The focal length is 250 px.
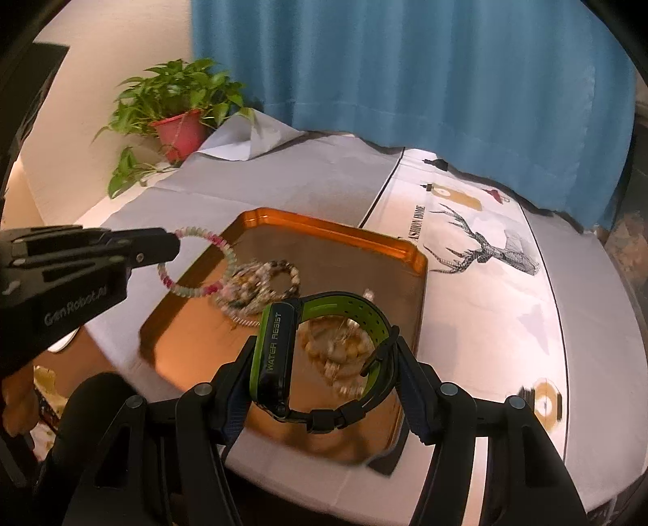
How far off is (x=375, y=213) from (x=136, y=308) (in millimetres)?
360

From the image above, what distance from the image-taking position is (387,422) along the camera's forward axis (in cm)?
16.7

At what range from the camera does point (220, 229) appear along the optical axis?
34.0 cm

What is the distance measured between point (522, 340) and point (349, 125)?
2.093 feet

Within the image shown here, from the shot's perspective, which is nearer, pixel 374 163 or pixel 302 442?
pixel 302 442

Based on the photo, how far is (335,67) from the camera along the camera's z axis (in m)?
0.473

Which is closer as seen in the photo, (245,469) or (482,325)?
(245,469)

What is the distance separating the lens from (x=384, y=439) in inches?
6.18

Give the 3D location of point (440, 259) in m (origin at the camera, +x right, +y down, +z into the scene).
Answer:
(0.151, -0.019, 0.301)

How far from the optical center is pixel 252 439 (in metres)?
0.156

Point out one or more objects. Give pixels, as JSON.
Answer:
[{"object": "bracelet", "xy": [195, 289]}]

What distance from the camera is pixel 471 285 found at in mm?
271

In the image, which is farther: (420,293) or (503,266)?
(503,266)

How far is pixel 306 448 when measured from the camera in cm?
15.4

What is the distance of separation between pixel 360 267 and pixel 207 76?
555 millimetres

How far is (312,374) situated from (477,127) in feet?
1.834

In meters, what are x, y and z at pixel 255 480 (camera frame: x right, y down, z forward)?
(-0.052, 0.156, 0.134)

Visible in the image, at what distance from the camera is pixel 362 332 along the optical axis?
0.223 m
